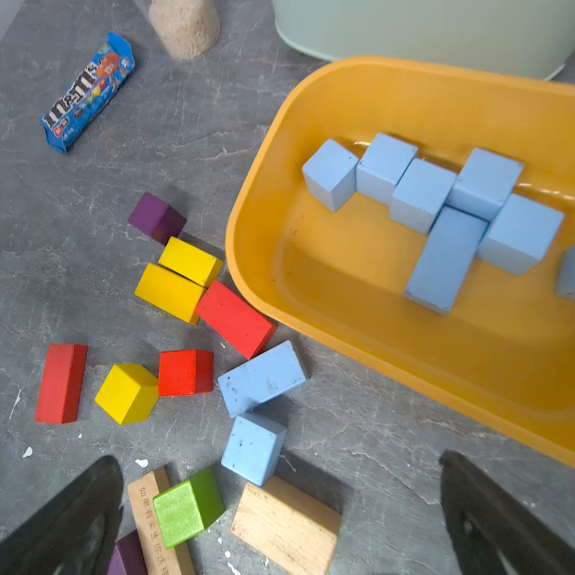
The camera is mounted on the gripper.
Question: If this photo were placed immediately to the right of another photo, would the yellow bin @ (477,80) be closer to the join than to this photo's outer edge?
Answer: no

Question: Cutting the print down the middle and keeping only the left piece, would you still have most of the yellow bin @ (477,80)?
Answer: no

